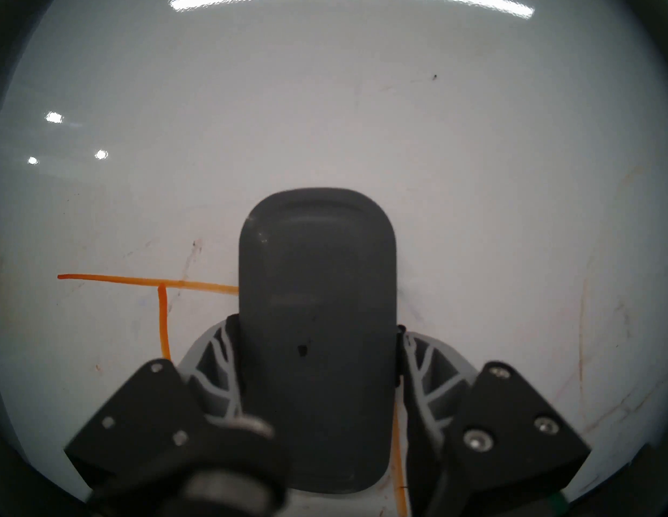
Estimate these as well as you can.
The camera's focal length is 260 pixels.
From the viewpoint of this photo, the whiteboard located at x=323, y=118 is 0.106 metres away.
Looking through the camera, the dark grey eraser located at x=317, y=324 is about 0.092 metres away.
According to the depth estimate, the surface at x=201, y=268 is 0.115 metres from the camera.
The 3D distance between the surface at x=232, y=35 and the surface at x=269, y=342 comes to 0.142 metres.
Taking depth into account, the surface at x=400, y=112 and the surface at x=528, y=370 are 0.125 metres apart.
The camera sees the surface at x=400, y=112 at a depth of 0.103 metres.
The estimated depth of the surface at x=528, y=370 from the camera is 0.105 metres.
